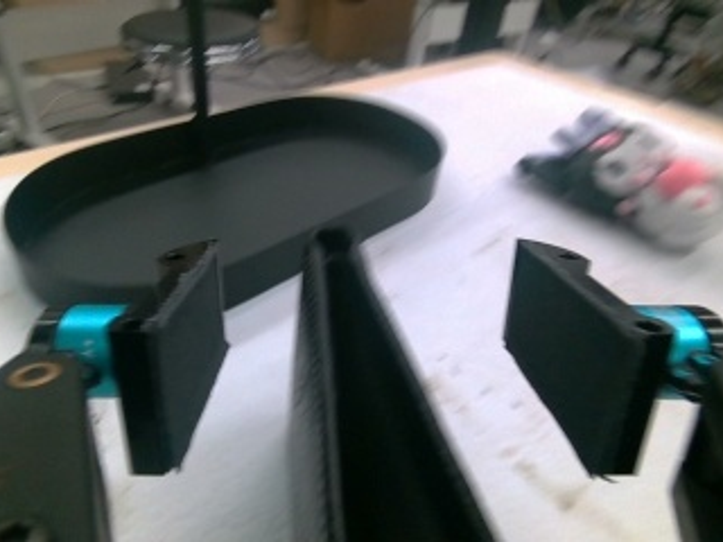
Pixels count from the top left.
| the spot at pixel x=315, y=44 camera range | 260 cm |
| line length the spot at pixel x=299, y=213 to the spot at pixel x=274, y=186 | 4 cm |
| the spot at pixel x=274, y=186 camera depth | 35 cm |
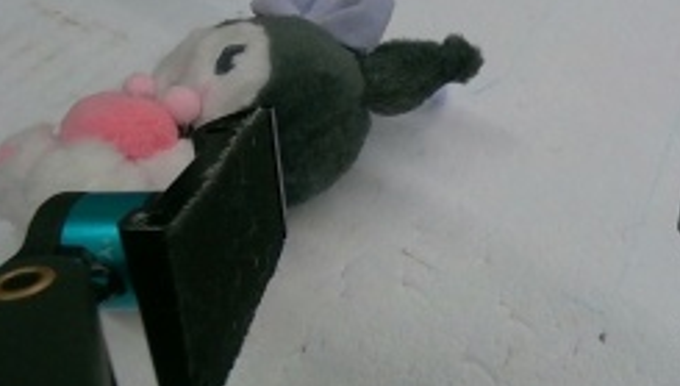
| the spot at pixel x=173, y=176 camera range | 15 cm |
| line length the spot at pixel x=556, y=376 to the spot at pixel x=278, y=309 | 8 cm |
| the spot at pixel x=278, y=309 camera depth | 18 cm |
